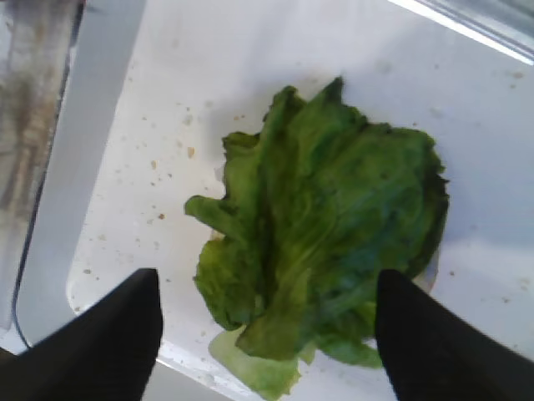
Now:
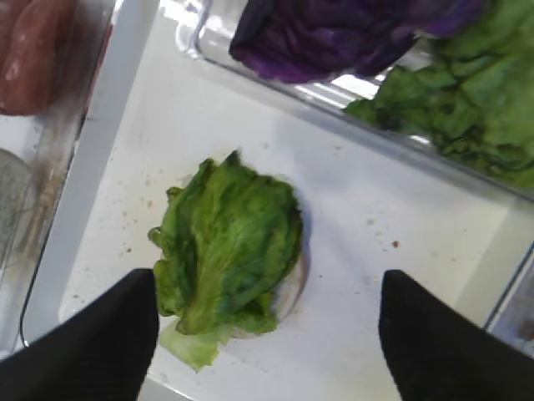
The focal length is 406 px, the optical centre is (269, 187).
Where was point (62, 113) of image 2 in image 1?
[47, 1]
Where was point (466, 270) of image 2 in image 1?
out of view
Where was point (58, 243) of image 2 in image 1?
[57, 204]
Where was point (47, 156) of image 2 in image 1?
[29, 70]
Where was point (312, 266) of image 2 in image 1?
[436, 256]
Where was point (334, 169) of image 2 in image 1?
[501, 110]
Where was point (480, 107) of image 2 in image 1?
out of view
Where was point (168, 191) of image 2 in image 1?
[226, 138]
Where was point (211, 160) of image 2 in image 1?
[293, 89]
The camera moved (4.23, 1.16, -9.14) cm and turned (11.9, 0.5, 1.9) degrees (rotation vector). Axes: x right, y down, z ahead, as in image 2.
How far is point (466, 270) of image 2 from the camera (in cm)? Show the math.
Match in image 1: out of view, so can't triangulate
Estimated depth ≈ 23.7 cm
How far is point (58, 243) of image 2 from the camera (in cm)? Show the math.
Match in image 1: (57, 204)
Lens distortion: small
Corrected for the turn = (57, 204) rotated by (-11.9, -0.5, -1.9) degrees = (47, 298)
Disparity in y = 298 - 243 = 55 px
Pixels from centre = 298 - 187 = 111 px
Depth = (focal length × move down - pixels from centre × move ahead) / disparity = (406 × 1.16 - 111 × (-9.14)) / 55 = (470.96 - (-1014.54)) / 55 = 1485.5 / 55 = 27.0 cm
